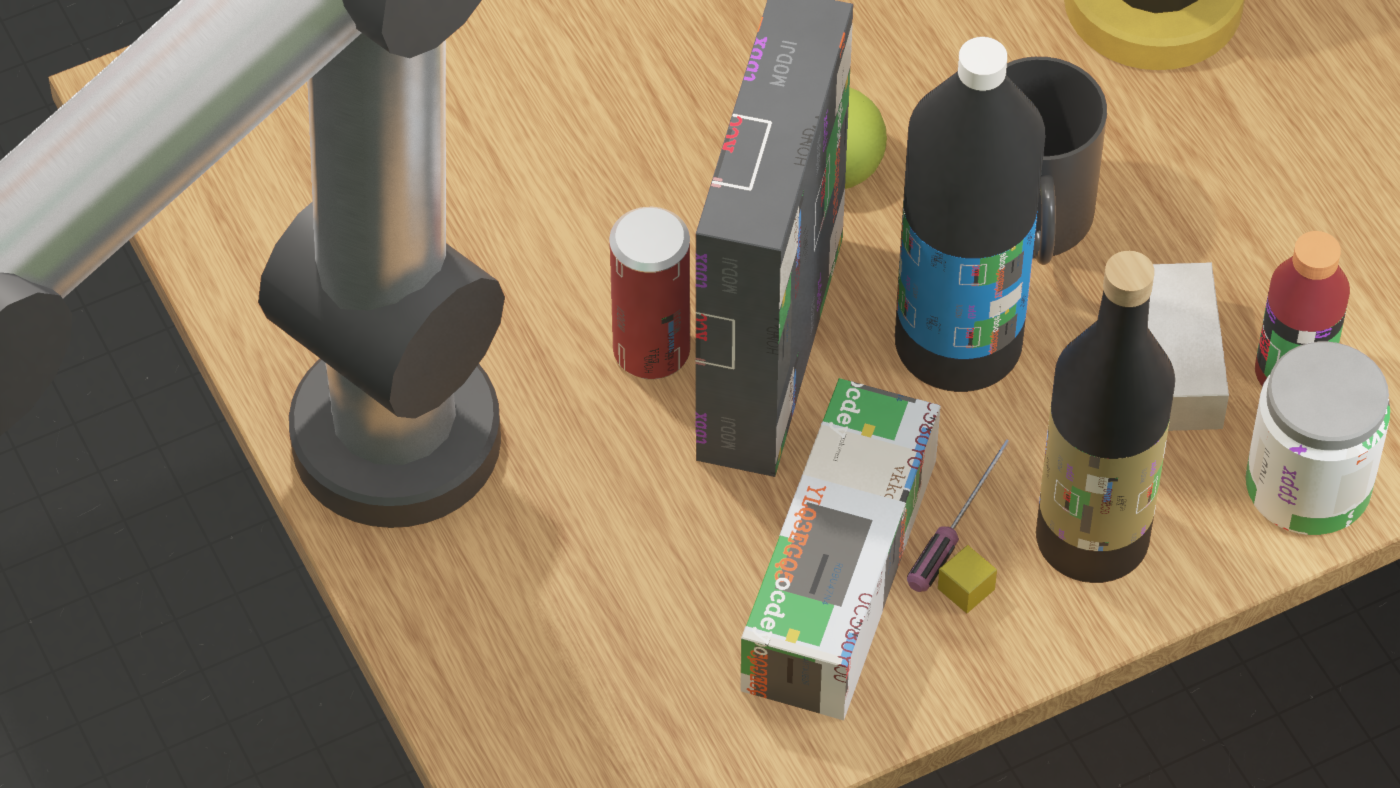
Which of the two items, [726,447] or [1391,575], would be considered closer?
[726,447]

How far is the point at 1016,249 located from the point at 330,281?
0.45 metres

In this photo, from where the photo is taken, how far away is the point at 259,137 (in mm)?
3063

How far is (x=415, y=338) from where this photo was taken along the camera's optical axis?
271.4cm

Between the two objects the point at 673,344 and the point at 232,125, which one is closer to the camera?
the point at 232,125

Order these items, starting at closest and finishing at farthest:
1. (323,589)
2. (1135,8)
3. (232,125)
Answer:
(232,125), (323,589), (1135,8)

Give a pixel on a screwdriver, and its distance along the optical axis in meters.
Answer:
[943,542], 2.854 meters

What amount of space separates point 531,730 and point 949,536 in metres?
0.31

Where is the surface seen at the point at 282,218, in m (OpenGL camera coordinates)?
(-0.292, 0.123, -3.023)

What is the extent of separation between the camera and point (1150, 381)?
269.2cm

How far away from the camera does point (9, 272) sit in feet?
8.04

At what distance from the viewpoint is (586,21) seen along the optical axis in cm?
312.2

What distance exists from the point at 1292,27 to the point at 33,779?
125.3cm

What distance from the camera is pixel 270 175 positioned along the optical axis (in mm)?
3044

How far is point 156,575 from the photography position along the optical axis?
3736 mm

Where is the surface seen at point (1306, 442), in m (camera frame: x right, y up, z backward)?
(0.391, -0.031, -2.790)

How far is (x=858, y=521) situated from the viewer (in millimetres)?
2802

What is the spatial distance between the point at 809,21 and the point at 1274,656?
109.7cm

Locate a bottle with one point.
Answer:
(968, 224)
